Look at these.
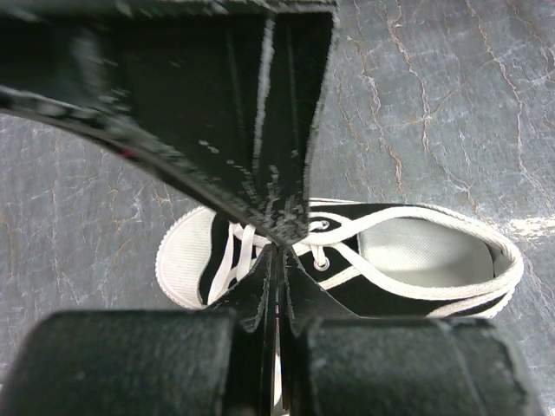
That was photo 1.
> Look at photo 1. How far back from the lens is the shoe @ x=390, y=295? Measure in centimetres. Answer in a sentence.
The shoe @ x=390, y=295 sits about 18.4 centimetres away.
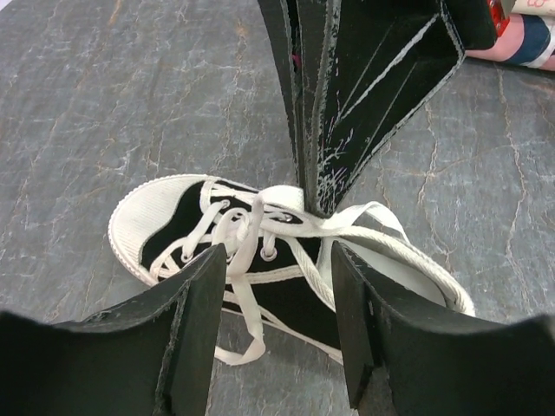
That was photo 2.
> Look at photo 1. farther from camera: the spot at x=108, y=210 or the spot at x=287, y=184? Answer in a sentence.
It would be the spot at x=108, y=210.
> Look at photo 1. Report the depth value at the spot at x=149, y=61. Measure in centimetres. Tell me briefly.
7.2 centimetres or so.
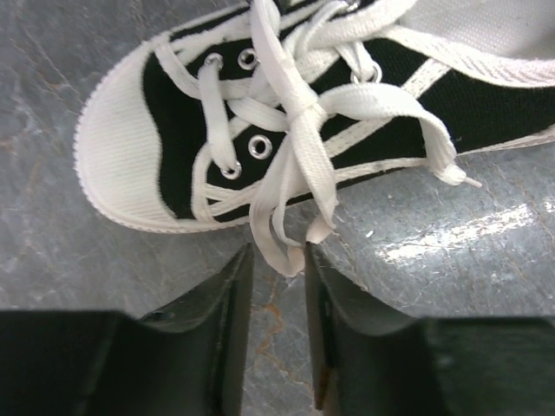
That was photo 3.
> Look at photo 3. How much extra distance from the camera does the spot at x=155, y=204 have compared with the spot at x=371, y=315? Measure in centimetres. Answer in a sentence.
The spot at x=155, y=204 is farther by 7.2 centimetres.
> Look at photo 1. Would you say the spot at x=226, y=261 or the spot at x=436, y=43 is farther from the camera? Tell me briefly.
Probably the spot at x=436, y=43.
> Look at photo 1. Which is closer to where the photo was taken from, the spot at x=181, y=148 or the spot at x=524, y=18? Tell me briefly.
Looks like the spot at x=181, y=148.
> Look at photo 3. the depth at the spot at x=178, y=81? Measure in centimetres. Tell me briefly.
Roughly 13.7 centimetres from the viewpoint.
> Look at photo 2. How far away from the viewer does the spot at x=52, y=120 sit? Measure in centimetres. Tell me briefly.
Somewhere near 34.4 centimetres.
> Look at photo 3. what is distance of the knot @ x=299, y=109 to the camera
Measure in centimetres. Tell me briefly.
Depth: 10.0 centimetres.
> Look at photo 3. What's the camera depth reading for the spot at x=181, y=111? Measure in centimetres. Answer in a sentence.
It's 14.2 centimetres away.
